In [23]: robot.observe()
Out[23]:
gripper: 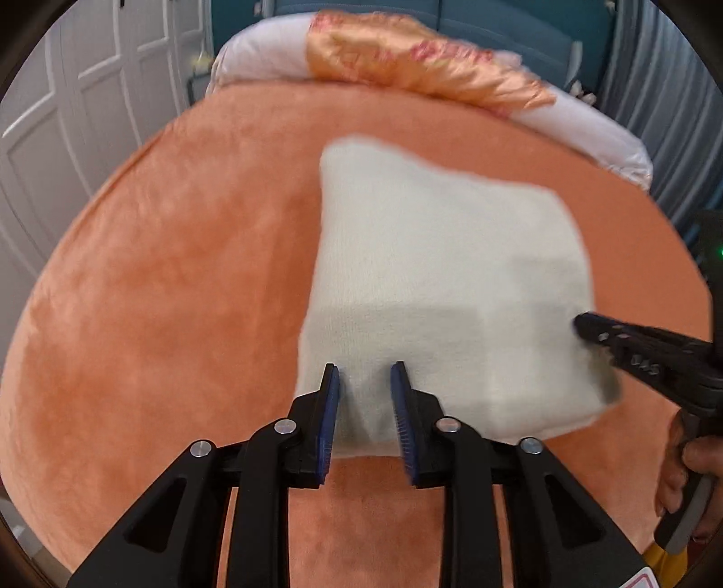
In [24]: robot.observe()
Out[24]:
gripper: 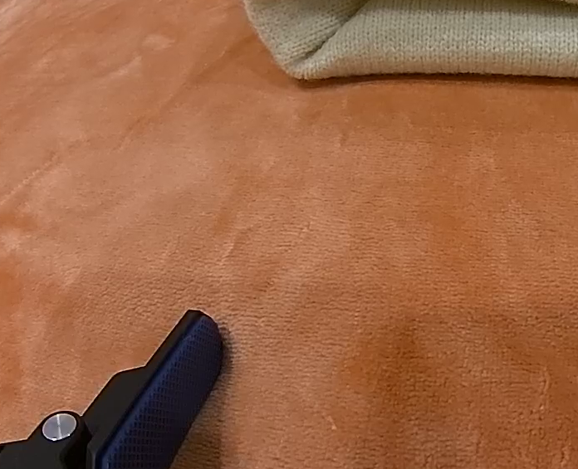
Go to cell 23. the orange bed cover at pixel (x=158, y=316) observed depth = 19.2 centimeters
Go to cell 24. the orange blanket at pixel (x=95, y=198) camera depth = 16.2 centimeters
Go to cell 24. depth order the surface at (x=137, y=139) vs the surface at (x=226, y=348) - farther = the surface at (x=137, y=139)
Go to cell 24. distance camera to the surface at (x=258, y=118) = 16.8 centimeters
